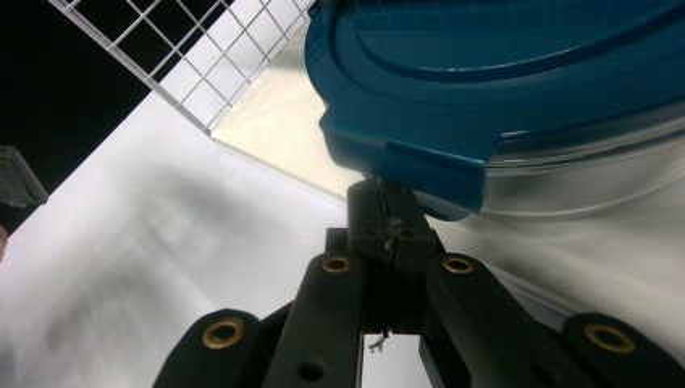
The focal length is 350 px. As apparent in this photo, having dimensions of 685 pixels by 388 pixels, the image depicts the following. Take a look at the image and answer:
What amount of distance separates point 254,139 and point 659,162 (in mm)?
209

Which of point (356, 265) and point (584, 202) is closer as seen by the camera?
point (356, 265)

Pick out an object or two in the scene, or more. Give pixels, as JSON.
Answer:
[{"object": "blue clip lid", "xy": [519, 73]}]

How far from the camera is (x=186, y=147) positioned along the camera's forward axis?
305 mm

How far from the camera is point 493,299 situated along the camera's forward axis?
0.060 meters

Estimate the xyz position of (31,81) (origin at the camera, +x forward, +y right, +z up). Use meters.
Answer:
(0.389, -0.346, 0.125)

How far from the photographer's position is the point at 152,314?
0.700ft

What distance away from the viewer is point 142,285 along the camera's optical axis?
0.232 m

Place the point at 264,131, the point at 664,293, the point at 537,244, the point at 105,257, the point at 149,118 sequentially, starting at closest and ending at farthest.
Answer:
the point at 664,293, the point at 537,244, the point at 264,131, the point at 105,257, the point at 149,118

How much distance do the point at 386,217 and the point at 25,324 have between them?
33.4cm

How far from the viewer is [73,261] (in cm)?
29.0

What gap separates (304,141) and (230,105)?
113 mm

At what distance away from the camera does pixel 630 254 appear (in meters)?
0.110

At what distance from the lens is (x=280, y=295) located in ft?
0.585

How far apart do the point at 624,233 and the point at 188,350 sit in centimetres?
13.1

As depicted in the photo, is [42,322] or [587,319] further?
[42,322]

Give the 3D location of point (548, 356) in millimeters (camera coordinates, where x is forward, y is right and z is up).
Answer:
(48, 28, -22)

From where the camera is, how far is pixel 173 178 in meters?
0.288
